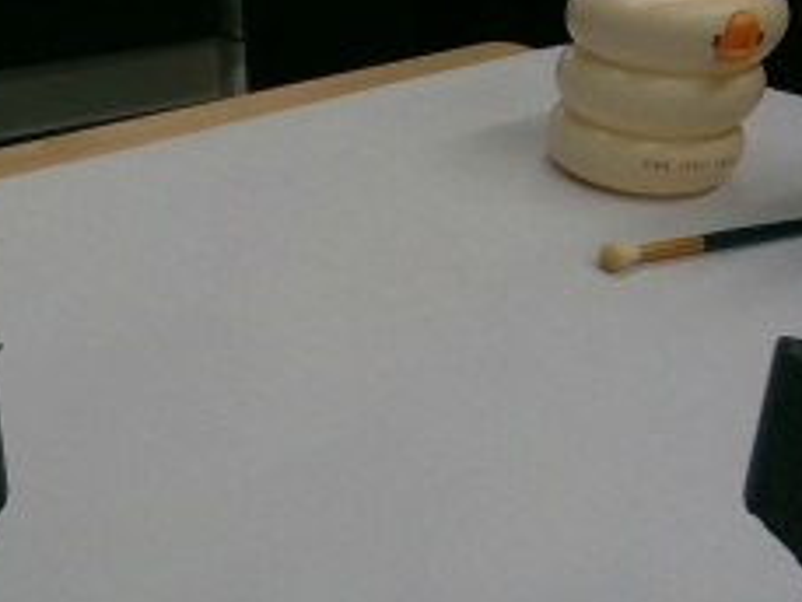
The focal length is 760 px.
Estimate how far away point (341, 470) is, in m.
0.240
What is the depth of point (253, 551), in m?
0.214
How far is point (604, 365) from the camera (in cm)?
28.5
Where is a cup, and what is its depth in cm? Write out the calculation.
Position in the image: (667, 75)
Edge pixels: (557, 65), (762, 94)
Span in the image = √((762 - 557)² + (94 - 65)²) = 207 px
Physical span ≈ 9.8 cm
Depth = focal length × physical span / span in the image = 760 × 9.8 / 207 = 36.0 cm
